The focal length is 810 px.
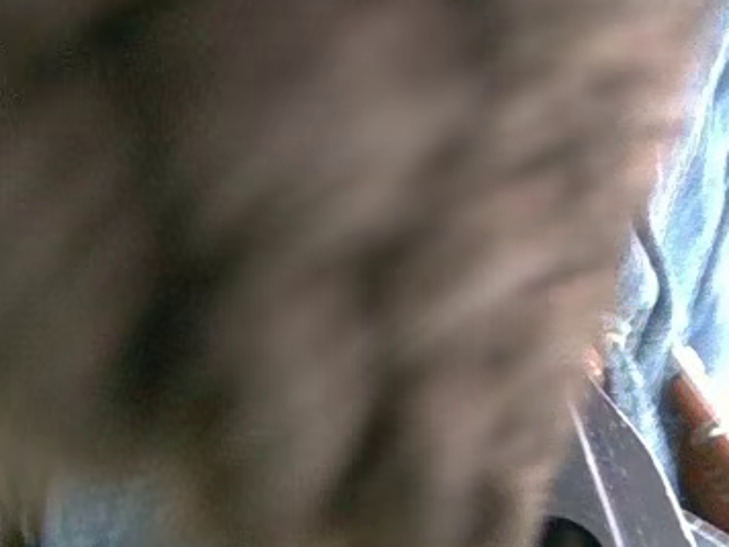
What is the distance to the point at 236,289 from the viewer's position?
0.253 feet

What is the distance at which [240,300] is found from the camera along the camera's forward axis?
7.7 centimetres

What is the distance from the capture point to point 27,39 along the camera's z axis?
0.075 m

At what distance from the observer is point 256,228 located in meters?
0.076

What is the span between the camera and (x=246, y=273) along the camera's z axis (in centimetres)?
7.7

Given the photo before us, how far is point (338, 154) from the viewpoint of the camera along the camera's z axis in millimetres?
76

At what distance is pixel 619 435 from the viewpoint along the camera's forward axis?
0.077m

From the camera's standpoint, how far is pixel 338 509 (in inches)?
2.82

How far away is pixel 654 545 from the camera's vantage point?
0.068 m
